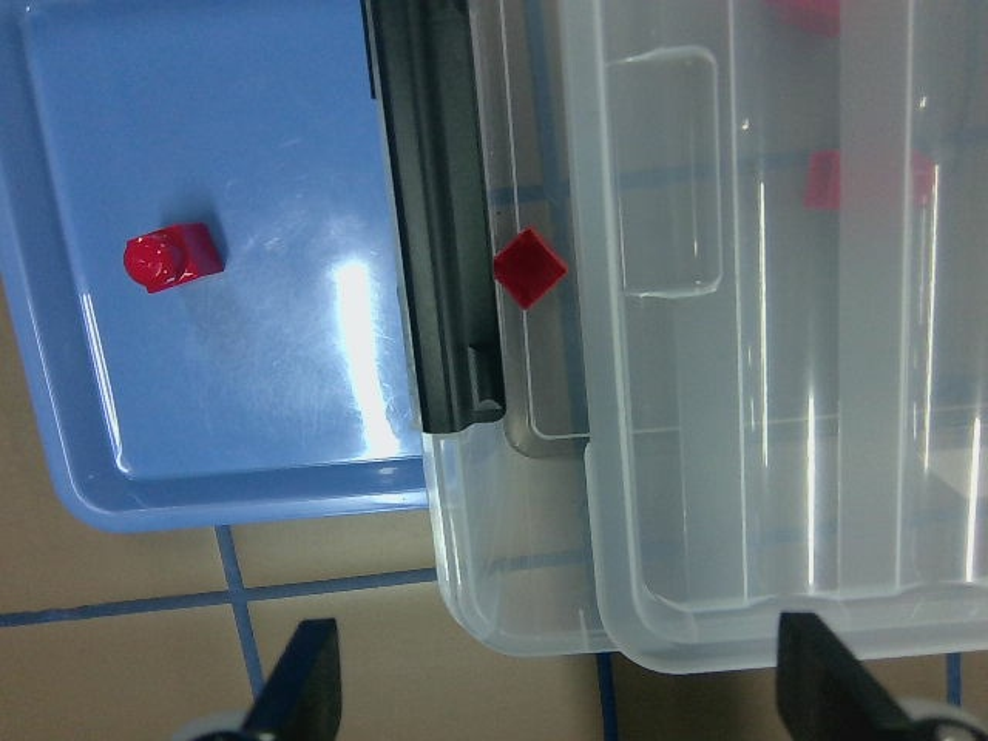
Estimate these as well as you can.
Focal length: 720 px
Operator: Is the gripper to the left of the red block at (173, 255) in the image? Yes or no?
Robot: no
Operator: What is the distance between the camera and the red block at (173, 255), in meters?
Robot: 0.384m
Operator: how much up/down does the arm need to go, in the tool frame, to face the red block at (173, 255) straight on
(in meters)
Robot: up 0.095m
